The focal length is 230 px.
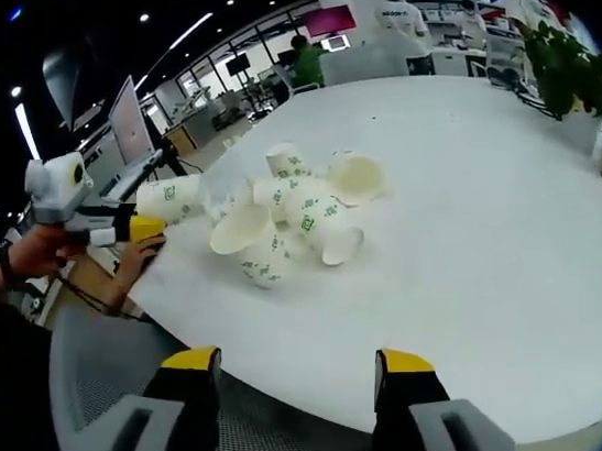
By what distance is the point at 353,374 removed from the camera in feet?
0.546

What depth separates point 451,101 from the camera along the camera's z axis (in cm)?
49.9

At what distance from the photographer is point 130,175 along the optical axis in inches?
20.66

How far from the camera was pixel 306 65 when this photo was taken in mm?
1845

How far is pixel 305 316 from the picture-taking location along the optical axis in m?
0.227

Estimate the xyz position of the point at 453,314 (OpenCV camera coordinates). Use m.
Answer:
(0.143, 0.080, 0.168)

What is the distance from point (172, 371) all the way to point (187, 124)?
192.95 inches

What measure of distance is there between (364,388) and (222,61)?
19.278 ft

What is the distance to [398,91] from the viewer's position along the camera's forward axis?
66.3cm

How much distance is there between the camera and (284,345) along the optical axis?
0.685ft

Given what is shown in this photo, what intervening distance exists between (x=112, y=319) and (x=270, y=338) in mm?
249

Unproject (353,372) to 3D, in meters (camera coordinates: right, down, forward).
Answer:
(0.047, 0.127, 0.168)

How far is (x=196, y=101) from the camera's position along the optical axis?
418.0cm

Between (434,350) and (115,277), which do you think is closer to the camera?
(434,350)

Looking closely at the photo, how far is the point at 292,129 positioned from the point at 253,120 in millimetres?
3946

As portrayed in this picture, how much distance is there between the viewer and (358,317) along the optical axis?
0.206 metres

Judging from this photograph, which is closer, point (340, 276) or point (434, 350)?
point (434, 350)

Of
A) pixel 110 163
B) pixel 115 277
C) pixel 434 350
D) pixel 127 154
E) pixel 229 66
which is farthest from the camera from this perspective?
pixel 110 163

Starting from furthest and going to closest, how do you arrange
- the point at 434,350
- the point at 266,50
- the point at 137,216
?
1. the point at 266,50
2. the point at 137,216
3. the point at 434,350

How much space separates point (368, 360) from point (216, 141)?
4572 mm

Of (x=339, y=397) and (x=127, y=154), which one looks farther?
(x=127, y=154)

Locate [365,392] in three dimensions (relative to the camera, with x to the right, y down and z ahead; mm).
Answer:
(56, 138, 151)

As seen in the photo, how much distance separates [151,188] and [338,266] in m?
0.250
